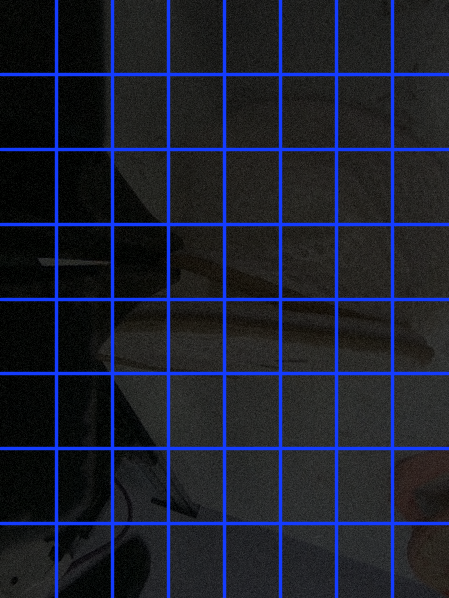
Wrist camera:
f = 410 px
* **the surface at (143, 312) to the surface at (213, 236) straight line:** 3.7 cm
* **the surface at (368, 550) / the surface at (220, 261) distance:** 57.7 cm
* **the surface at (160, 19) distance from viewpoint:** 15.7 cm
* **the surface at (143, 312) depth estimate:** 11.2 cm
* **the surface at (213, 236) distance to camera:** 13.2 cm
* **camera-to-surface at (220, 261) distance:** 11.9 cm
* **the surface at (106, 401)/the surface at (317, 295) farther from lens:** the surface at (106, 401)
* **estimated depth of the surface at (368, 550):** 54.5 cm
